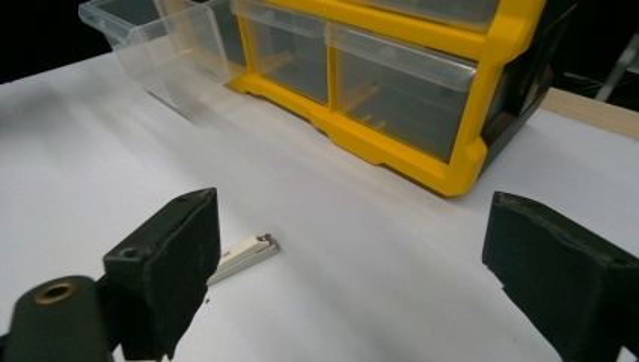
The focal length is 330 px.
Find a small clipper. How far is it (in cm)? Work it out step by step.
Pixel: (244, 257)
Opposite edges: (234, 246), (245, 268)
Size in the image = √((245 - 234)² + (268 - 246)²) = 25 px
Physical size ≈ 1.6 cm
Distance = focal length · physical size / size in the image = 330 · 1.6 / 25 = 21.1 cm
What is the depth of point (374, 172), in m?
0.278
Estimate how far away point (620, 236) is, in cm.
22.0
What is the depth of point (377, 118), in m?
0.272
